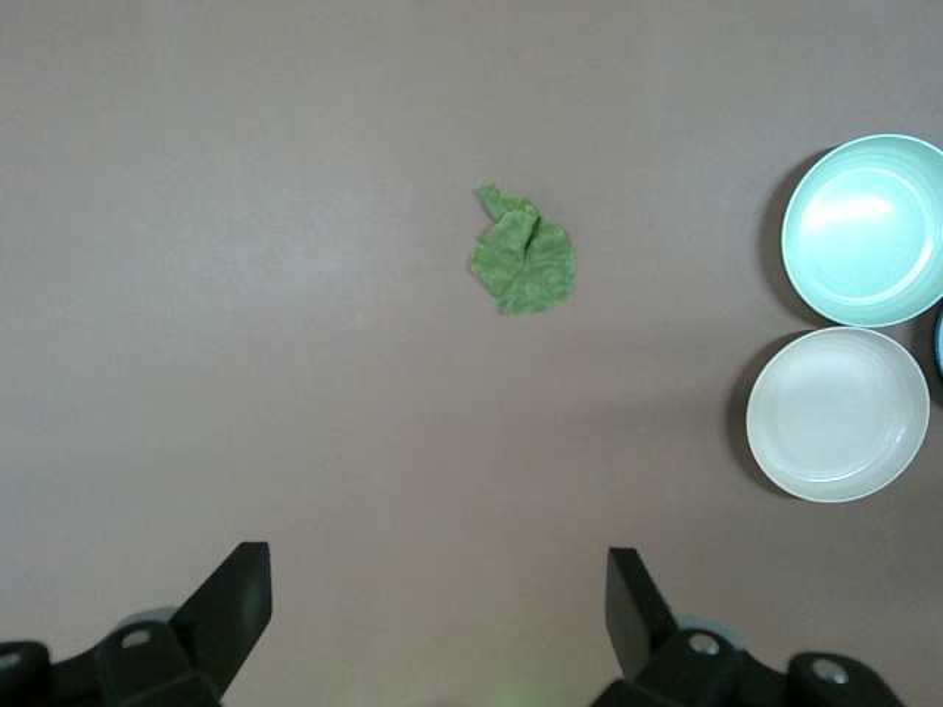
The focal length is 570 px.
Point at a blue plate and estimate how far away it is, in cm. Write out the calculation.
Pixel: (862, 224)
Edge pixels: (862, 137), (862, 326)
Span in the image = 326 - 137 = 189 px
Real span ≈ 19.5 cm
Depth = focal length · real span / span in the image = 570 · 19.5 / 189 = 58.8 cm
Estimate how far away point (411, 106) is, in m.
0.607
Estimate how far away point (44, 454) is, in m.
0.670
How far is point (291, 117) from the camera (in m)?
0.611
